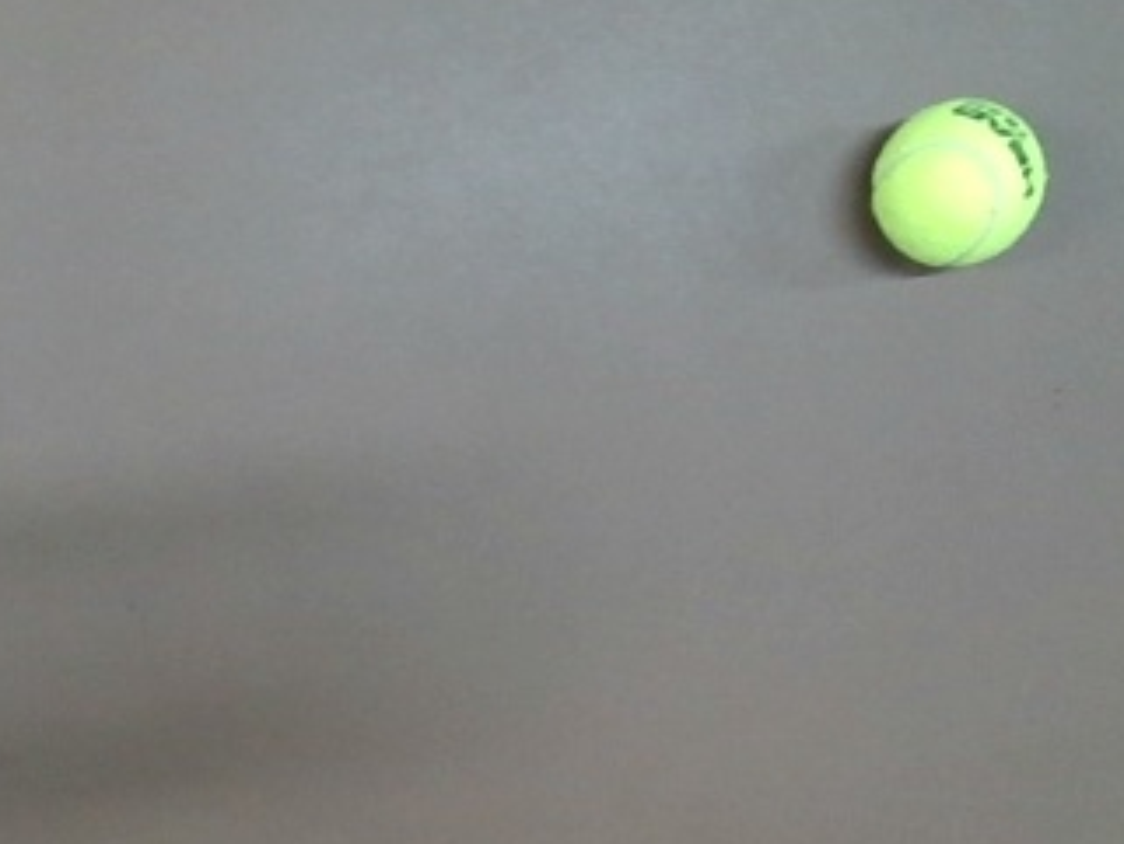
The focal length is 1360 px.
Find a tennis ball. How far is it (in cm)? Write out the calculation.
Location: (957, 187)
Edges: (873, 182), (1045, 182)
Size in pixels = 1045 - 873 = 172 px
True size ~ 6.4 cm
Depth = focal length * true size / size in pixels = 1360 * 6.4 / 172 = 50.6 cm
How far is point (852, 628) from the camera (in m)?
0.629
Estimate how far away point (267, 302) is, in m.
0.593
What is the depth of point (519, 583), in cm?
62.3
